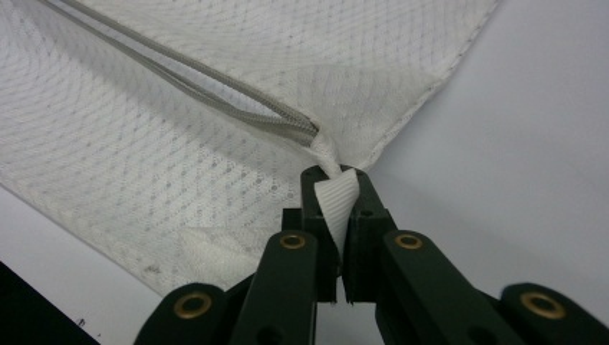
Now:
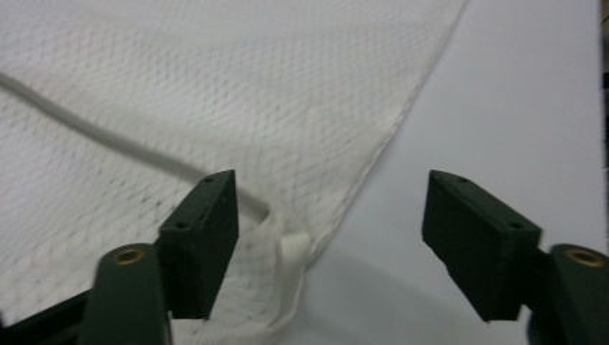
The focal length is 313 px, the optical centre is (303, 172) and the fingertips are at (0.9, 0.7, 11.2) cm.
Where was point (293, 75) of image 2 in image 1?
[334, 8]
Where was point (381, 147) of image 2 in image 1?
[429, 91]
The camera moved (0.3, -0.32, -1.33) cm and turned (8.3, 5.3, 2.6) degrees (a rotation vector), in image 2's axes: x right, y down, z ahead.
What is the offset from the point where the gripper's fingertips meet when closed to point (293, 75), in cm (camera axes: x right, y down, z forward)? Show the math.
In image 1: (334, 8)
Lens distortion: small, but the shift is too small to rely on once the turn is undone
Estimated depth ≈ 20.0 cm
Right of the camera = (x - centre x) * depth / focal length = (293 - 303) * 20.0 / 313 = -0.6 cm
Down from the camera = (y - centre y) * depth / focal length = (75 - 172) * 20.0 / 313 = -6.2 cm
Offset = (right, down, depth) - fingertips = (-0.6, -6.2, 20.0) - (0.9, 0.7, 11.2) = (-1.5, -6.9, 8.8) cm
Would the fingertips close on that exact spot? no
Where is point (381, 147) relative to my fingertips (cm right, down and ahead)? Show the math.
In image 1: (429, 91)
Lens distortion: small, but the shift is too small to rely on once the turn is undone
Estimated depth ≈ 17.6 cm
Right of the camera = (x - centre x) * depth / focal length = (381 - 303) * 17.6 / 313 = 4.4 cm
Down from the camera = (y - centre y) * depth / focal length = (147 - 172) * 17.6 / 313 = -1.4 cm
Offset = (right, down, depth) - fingertips = (4.4, -1.4, 17.6) - (0.9, 0.7, 11.2) = (3.5, -2.1, 6.4) cm
Would the fingertips close on that exact spot? no
